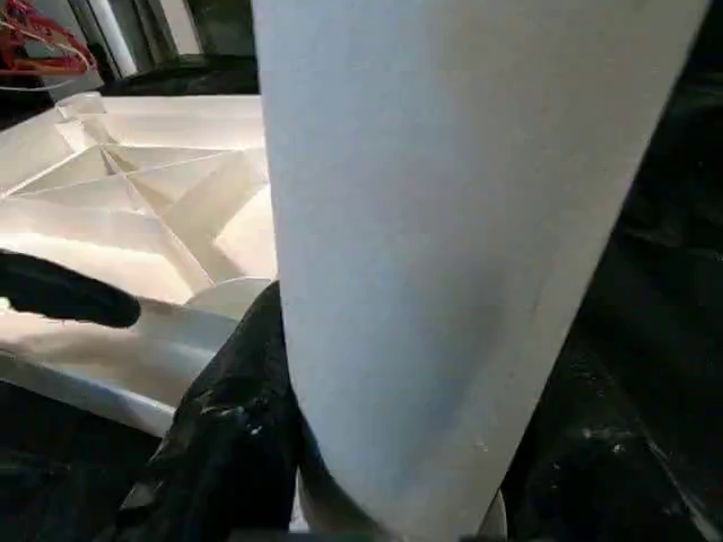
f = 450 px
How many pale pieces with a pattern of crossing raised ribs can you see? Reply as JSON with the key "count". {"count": 1}
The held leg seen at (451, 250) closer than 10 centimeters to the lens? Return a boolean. true
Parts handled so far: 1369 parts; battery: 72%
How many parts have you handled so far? 1369 parts
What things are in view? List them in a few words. Large smooth white piece, white ribbed panel, black sheeting, red wires
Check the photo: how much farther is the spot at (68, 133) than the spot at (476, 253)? about 39.3 centimeters
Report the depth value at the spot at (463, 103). about 4.0 centimeters
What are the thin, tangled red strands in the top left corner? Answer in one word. Wires
